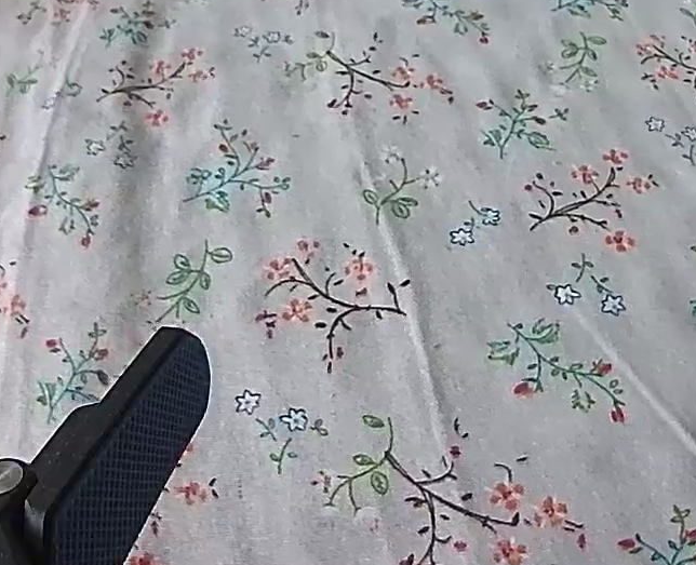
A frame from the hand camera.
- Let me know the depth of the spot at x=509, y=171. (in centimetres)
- 27.3 centimetres
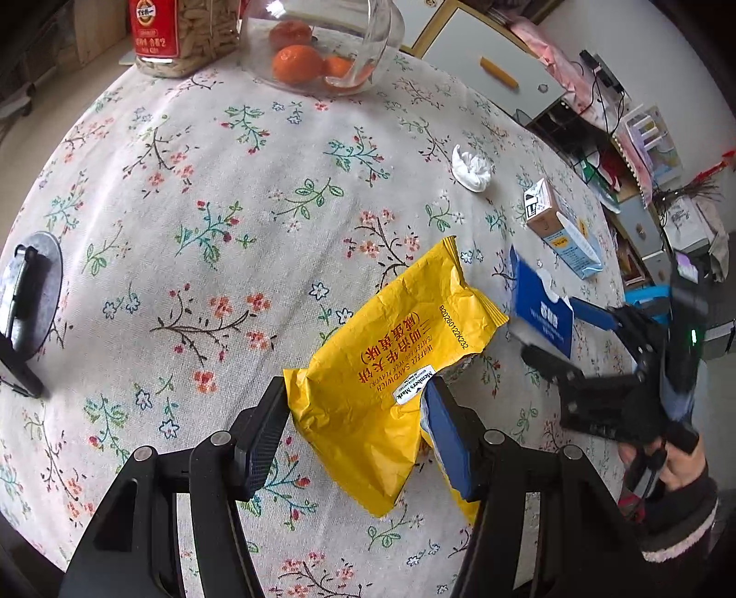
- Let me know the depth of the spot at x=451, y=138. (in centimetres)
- 21.5 centimetres
